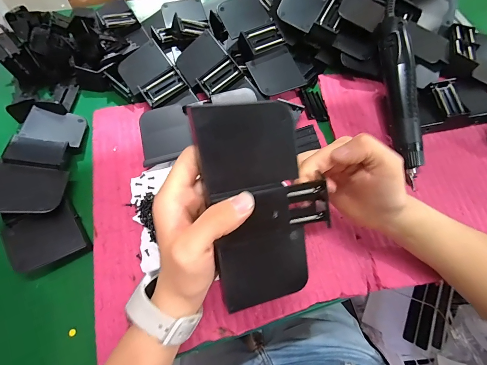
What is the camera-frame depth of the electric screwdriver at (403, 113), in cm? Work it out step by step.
Edge pixels: (389, 16), (413, 188)
Real span across the view ≈ 23.0 cm
Apparent span = √((413 − 389)² + (188 − 16)²) = 174 px
Focal length ≈ 280 px
Depth = focal length × real span ÷ apparent span = 280 × 23.0 ÷ 174 = 37.0 cm
